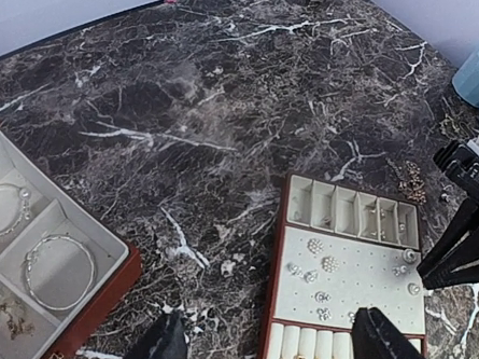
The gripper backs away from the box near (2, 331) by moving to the right.
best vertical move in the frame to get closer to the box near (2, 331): down
